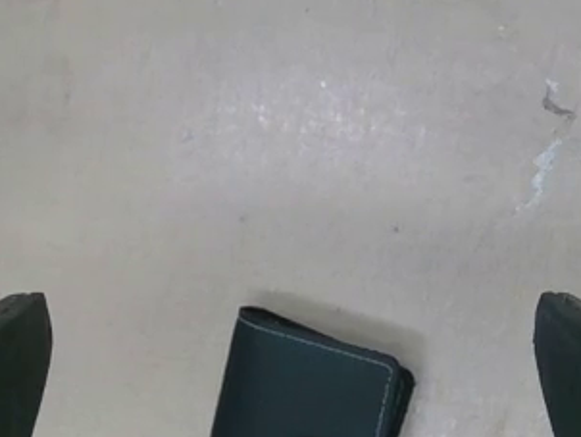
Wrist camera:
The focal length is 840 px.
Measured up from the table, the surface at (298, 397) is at 1.8 centimeters.
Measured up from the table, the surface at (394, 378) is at 1.6 centimeters.
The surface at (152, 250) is 0.0 centimeters above the table.
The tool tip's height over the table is 18.2 centimeters.
